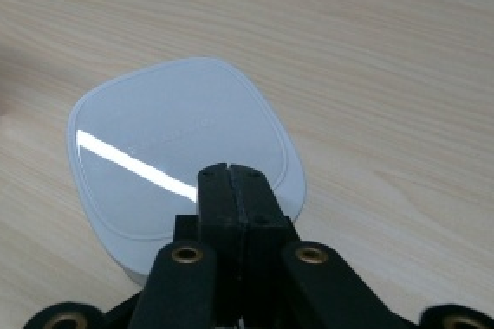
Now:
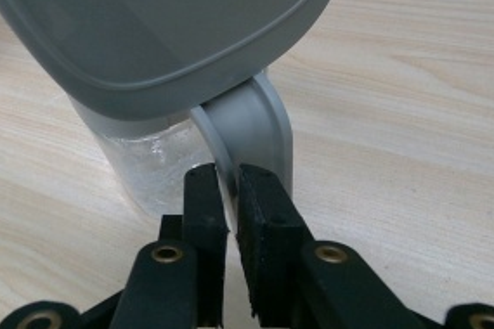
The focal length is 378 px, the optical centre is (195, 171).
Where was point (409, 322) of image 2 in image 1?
on the gripper
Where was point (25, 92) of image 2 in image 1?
[49, 148]
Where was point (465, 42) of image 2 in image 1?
[438, 169]
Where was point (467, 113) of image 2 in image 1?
[428, 239]
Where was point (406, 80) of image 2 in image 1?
[384, 198]
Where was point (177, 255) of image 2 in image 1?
on the gripper
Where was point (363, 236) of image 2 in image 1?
out of view
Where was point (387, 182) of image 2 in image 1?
hidden
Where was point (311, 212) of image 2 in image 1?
hidden
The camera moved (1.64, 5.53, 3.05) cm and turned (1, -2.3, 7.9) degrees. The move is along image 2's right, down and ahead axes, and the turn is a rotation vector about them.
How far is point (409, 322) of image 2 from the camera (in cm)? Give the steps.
Match in image 1: it moves with the camera, so can't triangulate
Depth by eye ≈ 5.5 cm
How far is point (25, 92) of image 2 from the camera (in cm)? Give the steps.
Match in image 1: (49, 148)
Lens distortion: small
Corrected for the turn = (49, 148) rotated by (-1, 2.3, -7.9) degrees = (65, 174)
Disparity in y = 174 − 92 = 82 px
Pixels from centre = 174 − 171 = 3 px
Depth = (focal length × move down − pixels from centre × move ahead) / disparity = (378 × 5.53 − 3 × 3.05) / 82 = (2090.34 − 9.15) / 82 = 2081.19 / 82 = 25.4 cm
